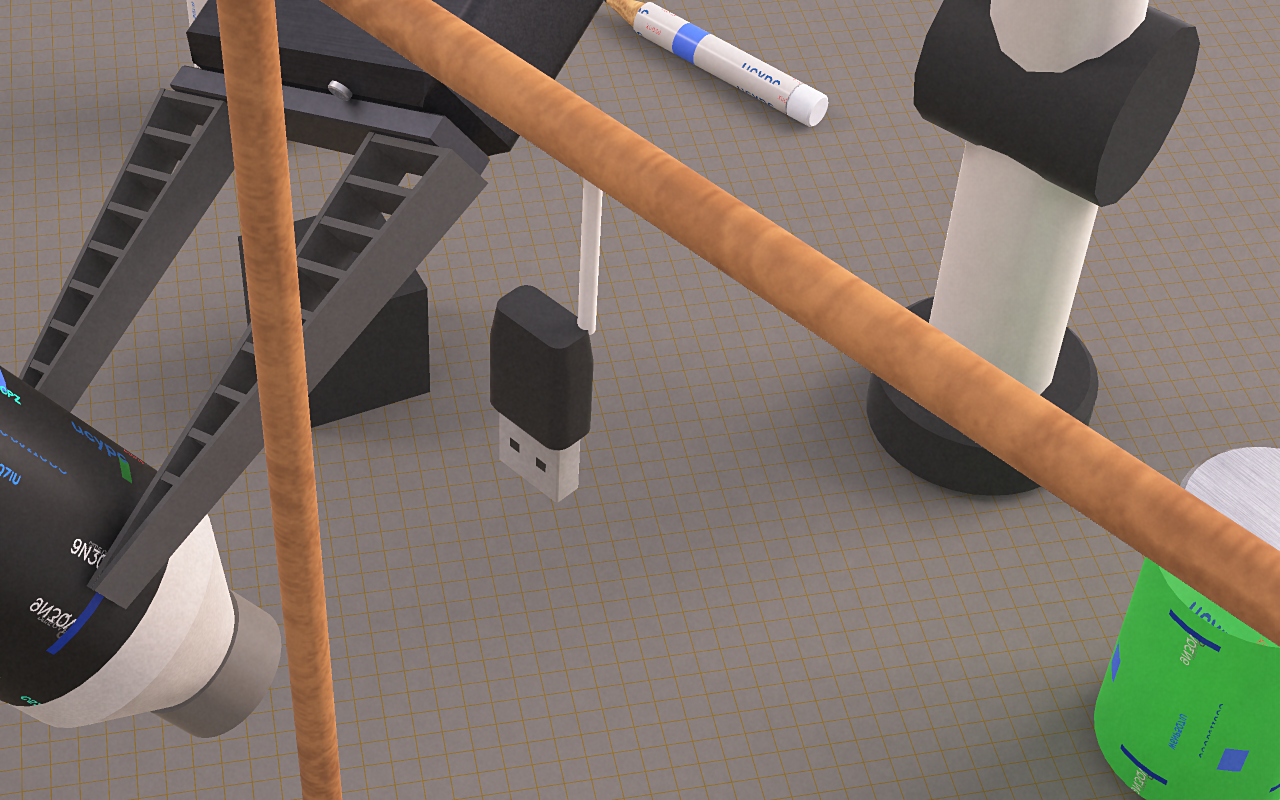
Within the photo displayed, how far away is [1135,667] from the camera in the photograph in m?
0.733

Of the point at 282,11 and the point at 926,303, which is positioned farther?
the point at 926,303

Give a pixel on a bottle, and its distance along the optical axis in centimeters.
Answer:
[84,635], 40.0 centimeters

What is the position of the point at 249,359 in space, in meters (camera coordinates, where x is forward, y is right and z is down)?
(0.408, -0.074, -0.008)

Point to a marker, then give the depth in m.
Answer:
(724,60), 1.037 m

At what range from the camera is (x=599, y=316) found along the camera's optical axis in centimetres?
92.7

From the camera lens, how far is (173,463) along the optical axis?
1.317 feet

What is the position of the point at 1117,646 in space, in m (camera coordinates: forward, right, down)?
(0.754, 0.168, 0.087)

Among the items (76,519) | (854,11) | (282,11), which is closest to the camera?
(76,519)

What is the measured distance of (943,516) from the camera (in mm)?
856

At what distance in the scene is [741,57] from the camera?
3.396 ft

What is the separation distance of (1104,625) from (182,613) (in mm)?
489

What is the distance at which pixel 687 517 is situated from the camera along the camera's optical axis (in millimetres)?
848

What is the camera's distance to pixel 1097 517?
22.6 centimetres

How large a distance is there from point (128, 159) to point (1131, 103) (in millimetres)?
384

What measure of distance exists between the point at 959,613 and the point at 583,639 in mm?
145

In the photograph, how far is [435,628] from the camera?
803 mm

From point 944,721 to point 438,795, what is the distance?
0.187 metres

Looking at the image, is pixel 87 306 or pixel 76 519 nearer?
pixel 76 519
